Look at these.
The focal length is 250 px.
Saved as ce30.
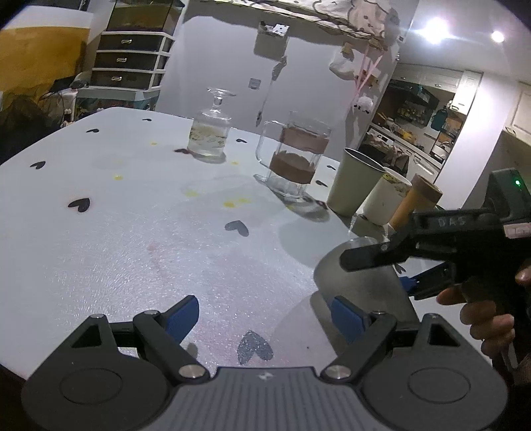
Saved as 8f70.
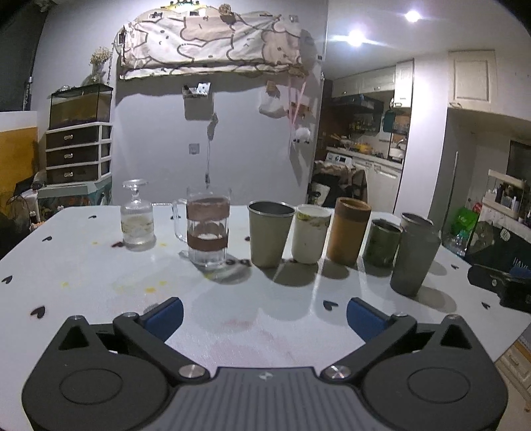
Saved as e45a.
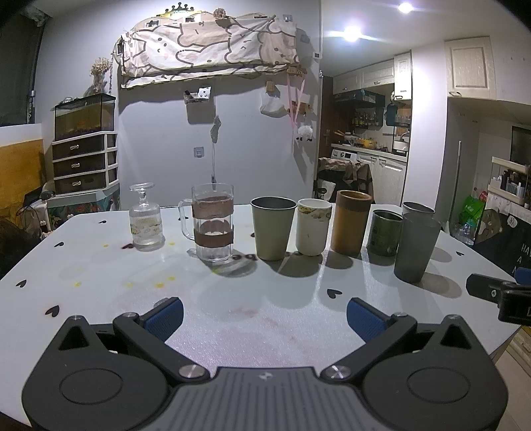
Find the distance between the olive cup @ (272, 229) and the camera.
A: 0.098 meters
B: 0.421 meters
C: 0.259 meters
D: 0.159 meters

B

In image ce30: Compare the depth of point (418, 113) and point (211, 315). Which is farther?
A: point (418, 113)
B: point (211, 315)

A

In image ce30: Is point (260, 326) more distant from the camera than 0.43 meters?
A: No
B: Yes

A

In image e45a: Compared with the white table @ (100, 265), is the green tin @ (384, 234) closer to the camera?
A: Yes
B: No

B

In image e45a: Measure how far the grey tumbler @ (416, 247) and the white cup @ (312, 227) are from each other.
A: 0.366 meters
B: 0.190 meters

B

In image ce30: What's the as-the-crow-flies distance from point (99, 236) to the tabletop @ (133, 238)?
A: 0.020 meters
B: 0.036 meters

B

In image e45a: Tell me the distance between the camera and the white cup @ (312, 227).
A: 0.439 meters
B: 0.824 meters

A

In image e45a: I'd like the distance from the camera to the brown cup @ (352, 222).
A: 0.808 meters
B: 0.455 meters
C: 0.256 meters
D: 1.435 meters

B

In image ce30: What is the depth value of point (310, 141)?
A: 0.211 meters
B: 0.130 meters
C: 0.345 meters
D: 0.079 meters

C

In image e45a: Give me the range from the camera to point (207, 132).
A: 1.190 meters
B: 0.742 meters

A

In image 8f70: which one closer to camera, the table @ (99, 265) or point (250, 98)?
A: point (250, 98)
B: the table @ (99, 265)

B

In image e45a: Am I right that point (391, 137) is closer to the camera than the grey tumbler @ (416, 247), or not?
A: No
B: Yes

A

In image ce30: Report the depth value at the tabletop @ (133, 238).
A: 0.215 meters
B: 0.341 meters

A

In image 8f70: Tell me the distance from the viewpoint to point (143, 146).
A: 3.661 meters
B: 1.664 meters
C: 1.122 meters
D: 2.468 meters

C

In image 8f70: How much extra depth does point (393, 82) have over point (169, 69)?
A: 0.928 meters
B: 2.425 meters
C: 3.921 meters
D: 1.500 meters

A

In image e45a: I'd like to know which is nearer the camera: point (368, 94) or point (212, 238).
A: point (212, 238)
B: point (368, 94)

A

